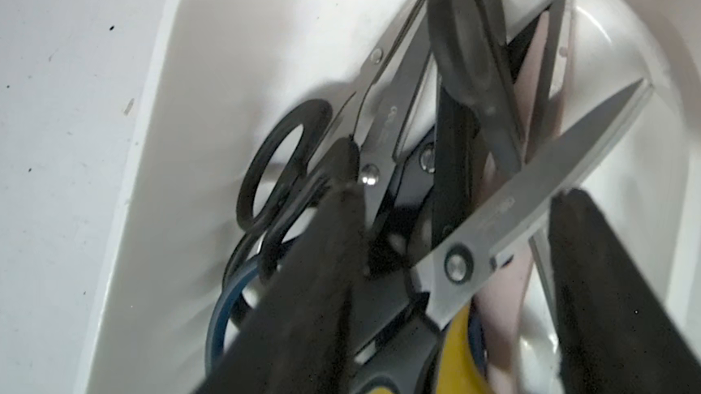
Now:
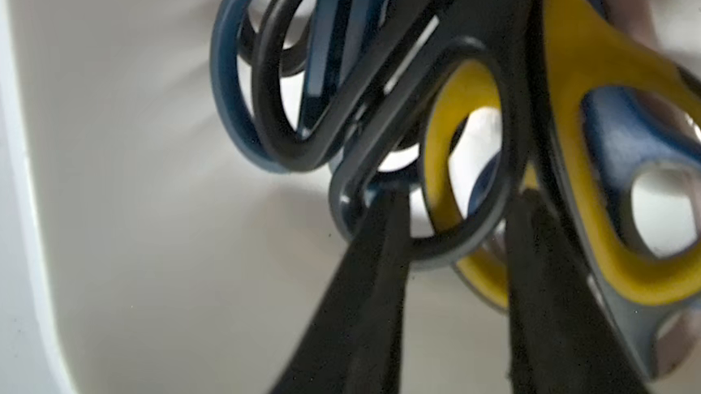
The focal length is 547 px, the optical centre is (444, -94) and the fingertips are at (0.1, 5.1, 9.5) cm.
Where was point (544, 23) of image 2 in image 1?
[437, 379]
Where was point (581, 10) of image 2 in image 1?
[463, 367]
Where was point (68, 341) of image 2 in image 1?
out of view
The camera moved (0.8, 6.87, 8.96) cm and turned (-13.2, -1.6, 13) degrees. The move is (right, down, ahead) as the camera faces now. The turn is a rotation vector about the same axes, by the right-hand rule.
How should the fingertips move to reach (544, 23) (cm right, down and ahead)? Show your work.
Same point in image 1: (437, 379)
Lens distortion: small, but non-square pixels can throw off triangulation
Depth by eye ≈ 10.1 cm
Right of the camera ≈ 1.8 cm
Down from the camera ≈ 2.0 cm
From the fingertips = (right, down, depth) - fingertips = (1.8, 2.0, 10.1) - (0.1, 5.1, 9.5) = (1.7, -3.1, 0.6) cm
If I closed now, would that point be between the fingertips? no
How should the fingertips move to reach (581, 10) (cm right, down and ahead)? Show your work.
Same point in image 1: (463, 367)
Lens distortion: small, but non-square pixels can throw off triangulation
Depth by eye ≈ 10.3 cm
Right of the camera ≈ 2.6 cm
Down from the camera ≈ 1.8 cm
From the fingertips = (right, down, depth) - fingertips = (2.6, 1.8, 10.3) - (0.1, 5.1, 9.5) = (2.5, -3.3, 0.8) cm
If I closed now, would that point be between the fingertips? no
